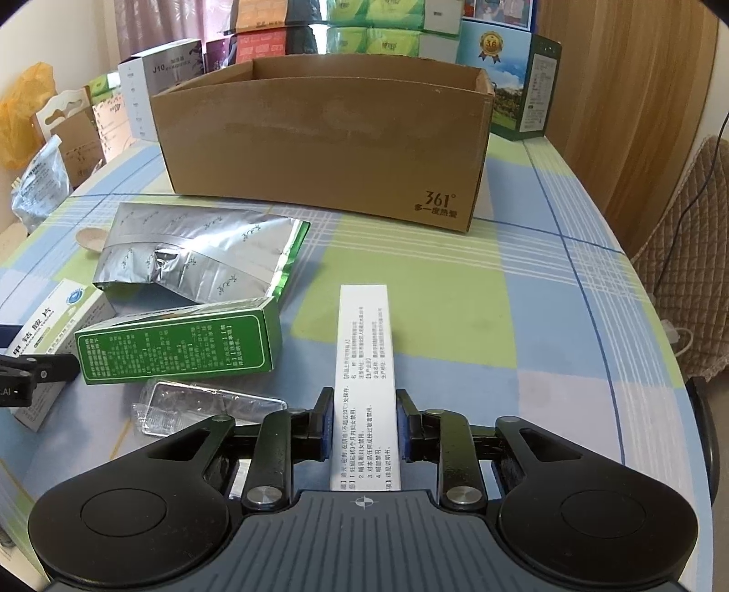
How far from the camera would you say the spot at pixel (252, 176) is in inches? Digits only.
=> 11.9
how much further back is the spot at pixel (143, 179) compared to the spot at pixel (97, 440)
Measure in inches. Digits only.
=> 9.5
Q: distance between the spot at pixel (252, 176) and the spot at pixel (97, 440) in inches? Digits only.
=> 10.5
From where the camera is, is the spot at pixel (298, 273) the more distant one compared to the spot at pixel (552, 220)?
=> No.
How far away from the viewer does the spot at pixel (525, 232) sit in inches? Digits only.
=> 11.9
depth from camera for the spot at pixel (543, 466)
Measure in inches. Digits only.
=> 2.4
